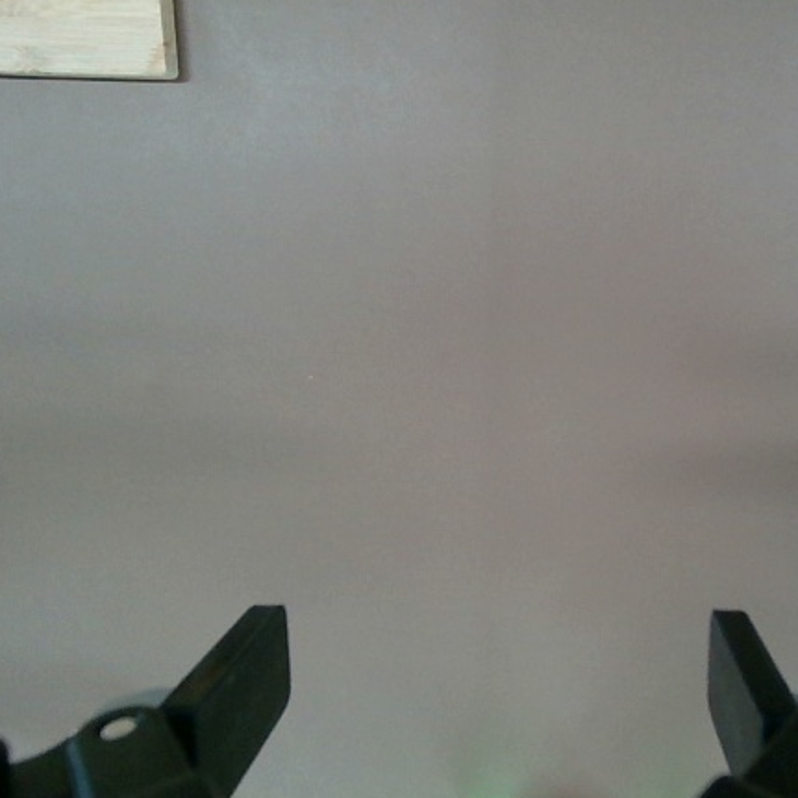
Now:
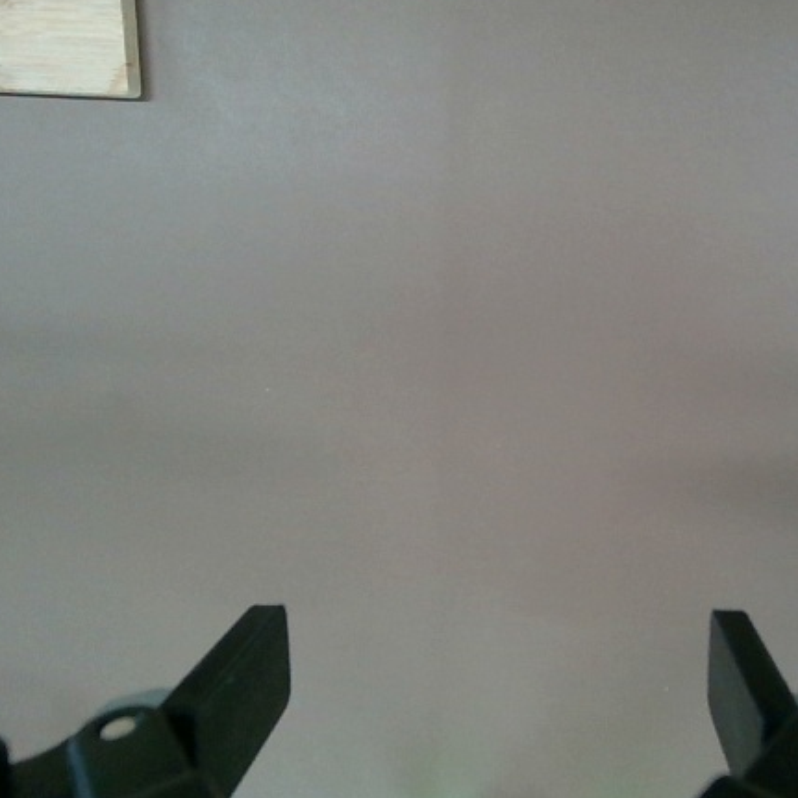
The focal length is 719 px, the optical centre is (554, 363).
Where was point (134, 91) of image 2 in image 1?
[171, 72]
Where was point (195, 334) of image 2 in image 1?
[236, 321]
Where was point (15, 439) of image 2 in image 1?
[56, 430]
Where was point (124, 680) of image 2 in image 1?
[169, 670]
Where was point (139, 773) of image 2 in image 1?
on the gripper
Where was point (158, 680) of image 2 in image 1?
hidden
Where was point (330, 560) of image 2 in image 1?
[375, 549]
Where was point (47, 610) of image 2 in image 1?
[91, 601]
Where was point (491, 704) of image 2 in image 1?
[538, 692]
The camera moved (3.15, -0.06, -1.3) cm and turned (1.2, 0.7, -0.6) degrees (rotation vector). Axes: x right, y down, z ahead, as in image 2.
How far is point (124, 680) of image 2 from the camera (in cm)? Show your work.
Same point in image 1: (169, 670)
Lens distortion: small
Without the rotation = (169, 670) rotated by (-1.2, -0.7, 0.6) degrees = (151, 686)
Parallax in x = 151 − 124 = 27 px
Pixels from centre = 151 − 554 = -403 px
Depth = (focal length × move right − pixels from centre × move ahead) / parallax = (719 × 3.15 − (-403) × (-1.3)) / 27 = (2264.85 − 523.9) / 27 = 1740.95 / 27 = 64.5 cm
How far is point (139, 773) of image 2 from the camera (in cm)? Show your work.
Same point in image 1: it moves with the camera, so can't triangulate
Estimated depth ≈ 9.9 cm
